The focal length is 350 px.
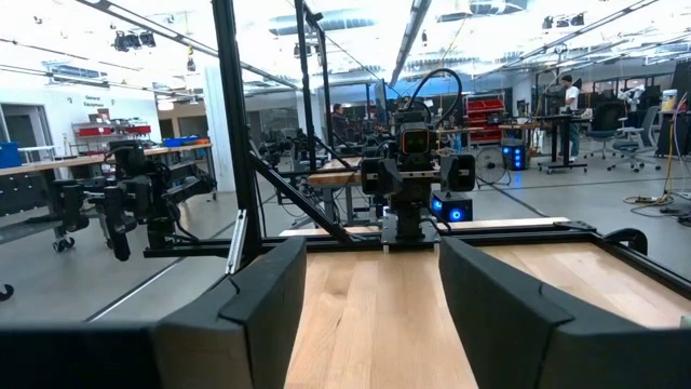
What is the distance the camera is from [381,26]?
5200 millimetres

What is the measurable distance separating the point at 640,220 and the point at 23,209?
21.345ft

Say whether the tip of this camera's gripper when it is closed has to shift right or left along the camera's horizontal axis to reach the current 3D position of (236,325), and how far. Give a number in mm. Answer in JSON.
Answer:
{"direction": "left", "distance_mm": 28}

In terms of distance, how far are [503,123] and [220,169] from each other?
14.326 ft

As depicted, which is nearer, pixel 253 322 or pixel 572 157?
pixel 253 322

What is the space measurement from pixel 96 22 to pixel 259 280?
6.427 metres

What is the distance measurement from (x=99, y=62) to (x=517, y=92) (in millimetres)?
6436

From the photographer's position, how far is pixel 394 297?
555mm

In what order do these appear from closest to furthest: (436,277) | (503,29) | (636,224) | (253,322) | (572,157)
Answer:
(253,322) < (436,277) < (636,224) < (503,29) < (572,157)

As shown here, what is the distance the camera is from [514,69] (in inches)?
217.17

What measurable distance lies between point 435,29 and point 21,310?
5727 millimetres

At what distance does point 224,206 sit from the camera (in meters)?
5.162

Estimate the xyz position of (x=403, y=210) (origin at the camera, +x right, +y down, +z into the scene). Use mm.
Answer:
(130, 38, 762)

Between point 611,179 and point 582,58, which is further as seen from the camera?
point 582,58

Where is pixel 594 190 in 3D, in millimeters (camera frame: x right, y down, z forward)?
(3195, -25, 4423)

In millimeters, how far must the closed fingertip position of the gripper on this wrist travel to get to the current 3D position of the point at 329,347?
378

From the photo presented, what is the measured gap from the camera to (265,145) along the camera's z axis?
2.158 meters

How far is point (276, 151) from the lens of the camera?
2.314 metres

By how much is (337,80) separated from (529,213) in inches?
129.37

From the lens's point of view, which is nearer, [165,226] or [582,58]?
[165,226]

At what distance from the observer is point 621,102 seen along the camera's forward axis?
514.4cm

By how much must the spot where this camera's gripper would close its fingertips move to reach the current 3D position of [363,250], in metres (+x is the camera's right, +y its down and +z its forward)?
(0.033, 0.109, 0.671)

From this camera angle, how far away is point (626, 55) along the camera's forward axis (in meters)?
5.363

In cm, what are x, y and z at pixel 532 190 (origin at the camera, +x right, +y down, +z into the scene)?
(253.6, -2.7, 467.0)

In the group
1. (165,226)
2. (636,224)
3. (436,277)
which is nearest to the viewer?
(436,277)

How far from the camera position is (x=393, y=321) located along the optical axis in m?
0.488

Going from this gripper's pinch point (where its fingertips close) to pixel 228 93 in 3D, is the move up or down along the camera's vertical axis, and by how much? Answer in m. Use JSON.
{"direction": "up", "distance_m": 0.230}
